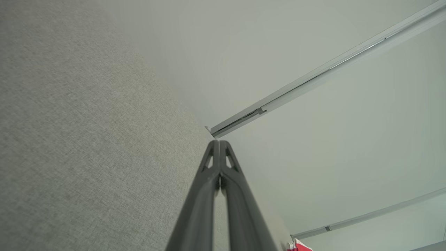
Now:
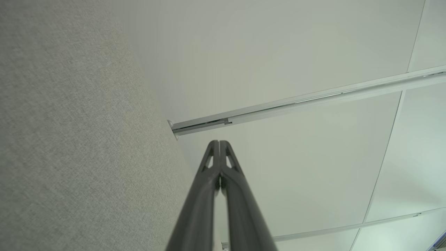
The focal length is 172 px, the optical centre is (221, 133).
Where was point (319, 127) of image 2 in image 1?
[368, 86]
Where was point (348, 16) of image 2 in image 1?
out of view
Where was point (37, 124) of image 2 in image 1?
[99, 147]
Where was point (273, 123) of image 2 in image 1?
[311, 98]
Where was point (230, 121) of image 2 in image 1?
[264, 110]
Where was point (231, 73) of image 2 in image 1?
[252, 61]
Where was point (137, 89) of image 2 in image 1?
[170, 102]
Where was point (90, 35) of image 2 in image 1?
[119, 68]
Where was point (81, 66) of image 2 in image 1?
[120, 94]
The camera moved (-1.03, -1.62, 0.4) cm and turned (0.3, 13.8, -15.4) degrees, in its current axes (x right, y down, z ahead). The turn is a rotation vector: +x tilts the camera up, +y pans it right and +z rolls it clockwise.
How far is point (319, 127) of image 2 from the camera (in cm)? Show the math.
Same point in image 1: (368, 86)
Lens distortion: too large to triangulate
Estimated depth ≈ 79.2 cm
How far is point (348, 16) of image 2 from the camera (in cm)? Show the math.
Same point in image 1: out of view, so can't triangulate
Estimated depth ≈ 57.9 cm
